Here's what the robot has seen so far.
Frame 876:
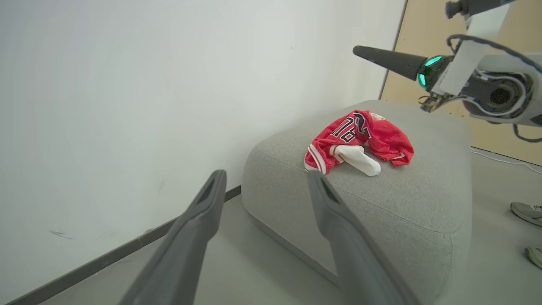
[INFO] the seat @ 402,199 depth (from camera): 40 cm.
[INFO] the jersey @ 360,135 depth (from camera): 50 cm.
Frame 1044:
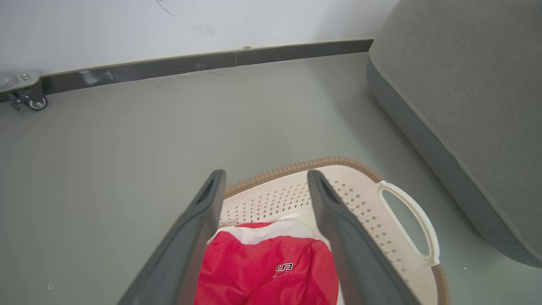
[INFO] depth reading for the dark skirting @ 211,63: 56 cm.
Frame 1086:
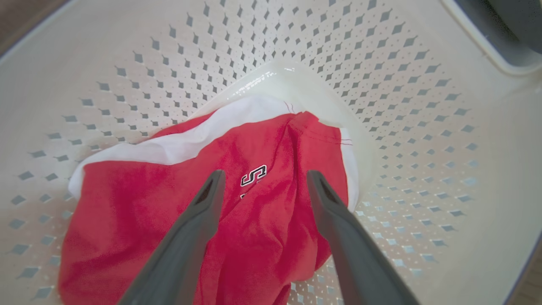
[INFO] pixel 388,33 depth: 14 cm.
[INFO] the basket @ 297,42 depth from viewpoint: 20 cm.
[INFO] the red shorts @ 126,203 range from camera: 14 cm.
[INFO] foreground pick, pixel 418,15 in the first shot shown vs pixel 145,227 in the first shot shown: Pixel 145,227 in the first shot shown.
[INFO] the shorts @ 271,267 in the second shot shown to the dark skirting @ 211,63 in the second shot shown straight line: 53 cm.
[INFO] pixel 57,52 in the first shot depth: 38 cm.
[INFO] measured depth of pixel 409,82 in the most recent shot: 16 cm.
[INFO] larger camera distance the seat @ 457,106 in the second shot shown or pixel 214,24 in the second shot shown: Pixel 214,24 in the second shot shown.
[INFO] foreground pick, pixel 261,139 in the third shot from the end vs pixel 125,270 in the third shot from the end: Pixel 125,270 in the third shot from the end.
